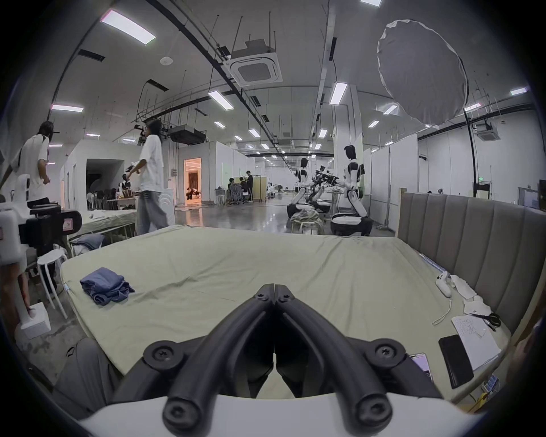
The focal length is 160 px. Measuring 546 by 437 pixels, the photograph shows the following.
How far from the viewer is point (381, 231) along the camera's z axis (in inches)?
111.92

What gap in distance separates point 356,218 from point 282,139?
7773 mm

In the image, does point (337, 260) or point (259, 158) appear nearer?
point (337, 260)

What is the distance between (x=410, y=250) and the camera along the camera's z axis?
0.731m

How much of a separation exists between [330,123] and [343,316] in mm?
8181

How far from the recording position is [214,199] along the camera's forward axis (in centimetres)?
745.5

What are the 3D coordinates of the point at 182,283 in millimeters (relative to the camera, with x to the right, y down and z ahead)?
(-320, 231, 491)

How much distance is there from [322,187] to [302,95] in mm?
4537

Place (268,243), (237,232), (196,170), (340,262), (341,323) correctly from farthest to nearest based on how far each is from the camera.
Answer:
(196,170), (237,232), (268,243), (340,262), (341,323)

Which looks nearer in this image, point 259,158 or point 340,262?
point 340,262

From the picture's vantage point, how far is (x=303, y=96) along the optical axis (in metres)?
5.802

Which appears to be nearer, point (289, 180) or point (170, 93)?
point (170, 93)

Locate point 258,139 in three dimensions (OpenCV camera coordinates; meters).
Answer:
(-0.798, -4.378, 8.212)

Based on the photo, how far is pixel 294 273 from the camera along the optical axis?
610mm

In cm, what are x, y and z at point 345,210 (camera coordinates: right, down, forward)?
(250.0, -27.2, 520.6)

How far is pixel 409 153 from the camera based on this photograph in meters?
1.946

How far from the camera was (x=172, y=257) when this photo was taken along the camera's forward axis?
2.269 ft

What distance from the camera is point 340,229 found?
97.16 inches

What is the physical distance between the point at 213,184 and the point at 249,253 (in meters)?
7.294

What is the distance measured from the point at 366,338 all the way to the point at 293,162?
336.85 inches

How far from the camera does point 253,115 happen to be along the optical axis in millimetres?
5493

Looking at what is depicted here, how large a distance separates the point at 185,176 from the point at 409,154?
8.870 m

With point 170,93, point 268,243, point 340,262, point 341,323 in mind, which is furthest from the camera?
point 170,93
